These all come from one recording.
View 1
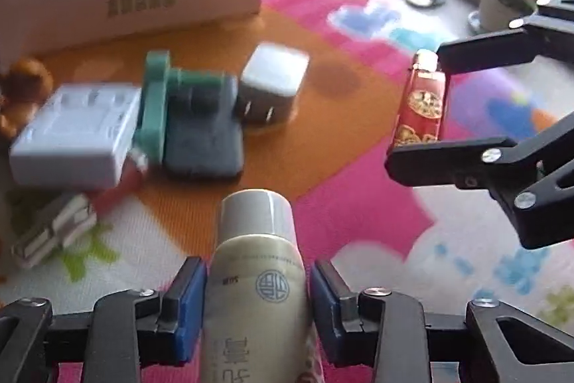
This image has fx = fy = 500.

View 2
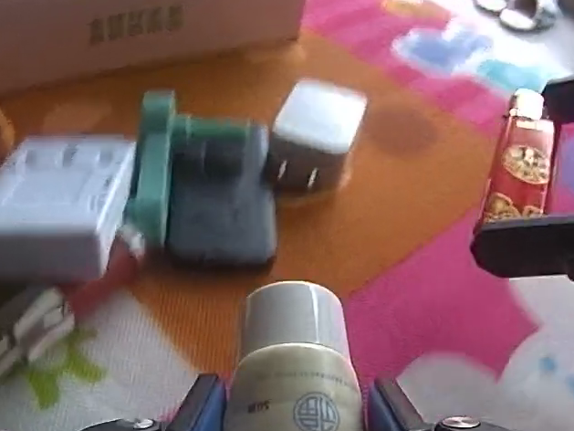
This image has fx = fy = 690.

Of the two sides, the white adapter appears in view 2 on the left.
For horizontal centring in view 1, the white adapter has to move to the right.
